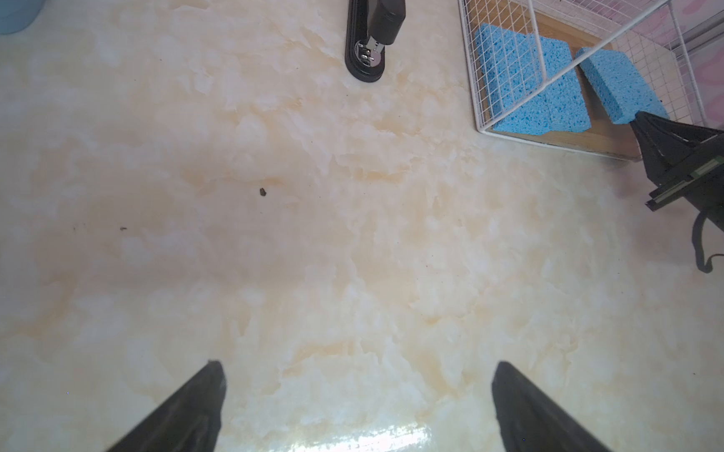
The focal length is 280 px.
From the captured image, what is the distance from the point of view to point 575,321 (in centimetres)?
32.4

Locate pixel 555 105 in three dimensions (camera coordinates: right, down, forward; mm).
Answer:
(237, -139, 344)

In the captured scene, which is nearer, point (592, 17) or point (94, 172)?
point (94, 172)

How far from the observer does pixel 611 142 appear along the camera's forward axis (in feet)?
1.297

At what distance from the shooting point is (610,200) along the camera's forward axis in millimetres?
392

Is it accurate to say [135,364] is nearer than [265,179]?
Yes

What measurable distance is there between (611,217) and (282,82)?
17.60 inches

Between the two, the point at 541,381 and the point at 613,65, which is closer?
the point at 541,381

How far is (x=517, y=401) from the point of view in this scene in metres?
0.082

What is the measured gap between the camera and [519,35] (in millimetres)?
341

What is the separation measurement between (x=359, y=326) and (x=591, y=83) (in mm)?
440

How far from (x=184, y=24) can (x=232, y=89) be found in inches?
2.47

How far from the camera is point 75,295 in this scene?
0.564 feet

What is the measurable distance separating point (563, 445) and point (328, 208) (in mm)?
202

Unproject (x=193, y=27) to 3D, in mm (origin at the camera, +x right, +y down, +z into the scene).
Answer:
(-142, -156, 228)

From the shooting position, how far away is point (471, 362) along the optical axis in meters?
0.265

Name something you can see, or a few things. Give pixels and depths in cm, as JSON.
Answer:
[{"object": "black stapler", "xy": [376, 20], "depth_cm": 23.4}]

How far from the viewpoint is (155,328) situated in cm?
18.4
